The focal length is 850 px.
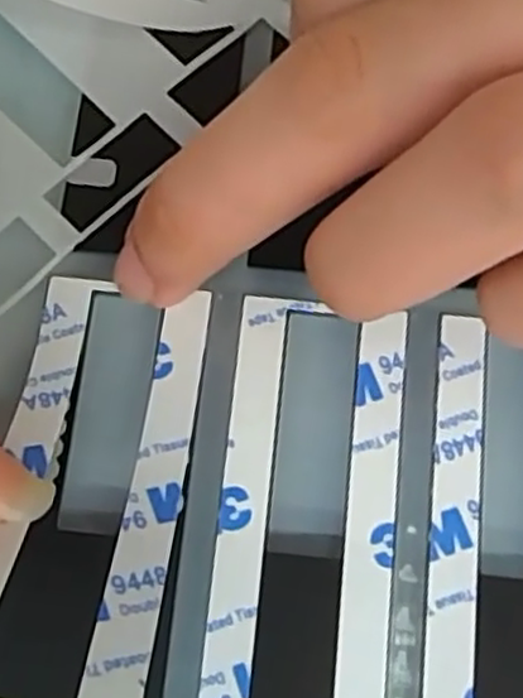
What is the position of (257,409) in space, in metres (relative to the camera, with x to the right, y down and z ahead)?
(-0.001, 0.010, 0.136)

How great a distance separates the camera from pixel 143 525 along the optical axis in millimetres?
118

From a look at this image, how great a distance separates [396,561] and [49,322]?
0.07 m

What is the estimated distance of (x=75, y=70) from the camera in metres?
0.16

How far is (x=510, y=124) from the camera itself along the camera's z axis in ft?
0.29

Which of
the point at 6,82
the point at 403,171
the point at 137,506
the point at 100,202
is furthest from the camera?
the point at 6,82

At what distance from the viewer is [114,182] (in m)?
0.15

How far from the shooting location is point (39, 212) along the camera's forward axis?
0.483 feet

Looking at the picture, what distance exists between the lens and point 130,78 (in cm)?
15.6

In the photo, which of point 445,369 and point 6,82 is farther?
point 6,82

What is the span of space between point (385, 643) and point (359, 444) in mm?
31

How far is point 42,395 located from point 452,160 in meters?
0.07

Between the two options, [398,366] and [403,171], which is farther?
[398,366]

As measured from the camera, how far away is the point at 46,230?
0.15 metres

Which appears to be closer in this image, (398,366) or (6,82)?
(398,366)

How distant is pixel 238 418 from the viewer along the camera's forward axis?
0.445 ft

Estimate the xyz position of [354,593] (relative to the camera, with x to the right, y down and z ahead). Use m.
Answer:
(0.014, 0.037, 0.126)

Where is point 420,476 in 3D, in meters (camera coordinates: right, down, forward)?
(0.025, 0.020, 0.134)

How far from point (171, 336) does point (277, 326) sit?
1.8cm

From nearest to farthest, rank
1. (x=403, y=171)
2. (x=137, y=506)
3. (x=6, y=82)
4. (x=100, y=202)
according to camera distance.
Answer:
(x=403, y=171)
(x=137, y=506)
(x=100, y=202)
(x=6, y=82)

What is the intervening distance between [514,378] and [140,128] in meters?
0.08

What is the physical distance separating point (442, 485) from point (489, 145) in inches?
2.39

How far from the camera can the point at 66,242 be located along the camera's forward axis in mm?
145
